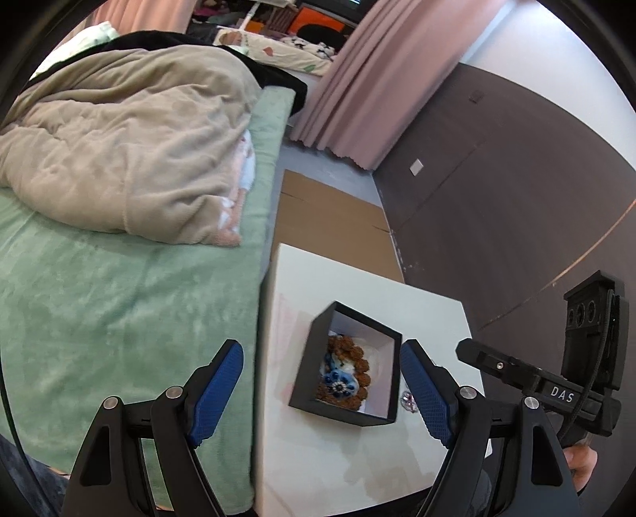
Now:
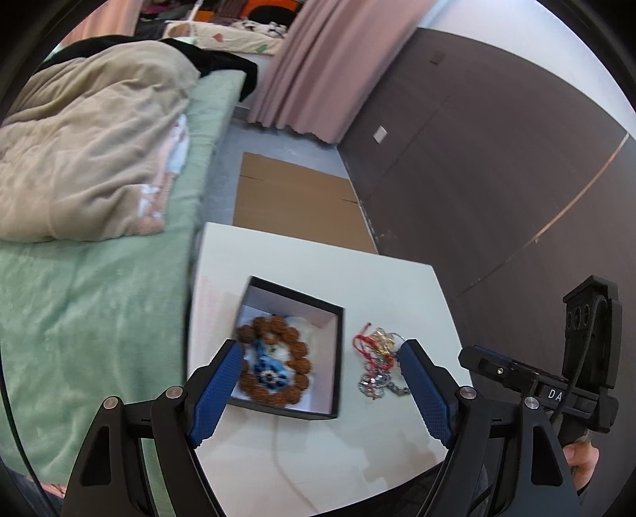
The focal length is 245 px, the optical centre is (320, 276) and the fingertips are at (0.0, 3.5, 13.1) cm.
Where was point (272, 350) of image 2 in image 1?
[341, 364]
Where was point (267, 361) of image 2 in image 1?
[339, 373]
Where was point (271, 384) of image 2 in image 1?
[339, 393]
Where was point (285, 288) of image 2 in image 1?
[359, 314]
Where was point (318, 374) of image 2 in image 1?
[375, 387]
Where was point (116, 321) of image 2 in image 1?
[194, 326]
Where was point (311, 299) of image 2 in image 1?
[377, 325]
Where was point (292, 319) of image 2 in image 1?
[357, 340]
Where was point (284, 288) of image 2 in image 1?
[359, 313]
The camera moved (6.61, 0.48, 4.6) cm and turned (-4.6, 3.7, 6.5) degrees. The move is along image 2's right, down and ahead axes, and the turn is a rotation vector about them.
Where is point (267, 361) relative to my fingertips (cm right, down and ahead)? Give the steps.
Match in image 1: (339, 373)
Lens distortion: too large to triangulate
Estimated depth ≈ 21.8 cm
Right of the camera ≈ -5.0 cm
Down from the camera ≈ 8.0 cm
From the fingertips = (right, down, depth) − fingertips = (-5.0, 8.0, 21.8) − (0.0, 3.5, 13.1) = (-5.0, 4.5, 8.7) cm
Would closing now pinch that exact spot? no
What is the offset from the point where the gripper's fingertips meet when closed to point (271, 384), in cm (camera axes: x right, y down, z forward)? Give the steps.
Match in image 1: (339, 393)
Lens distortion: too large to triangulate
Estimated depth ≈ 21.8 cm
Right of the camera ≈ -4.7 cm
Down from the camera ≈ 10.4 cm
From the fingertips = (right, down, depth) − fingertips = (-4.7, 10.4, 21.8) − (0.0, 3.5, 13.1) = (-4.7, 6.9, 8.7) cm
Would closing now pinch that exact spot? no
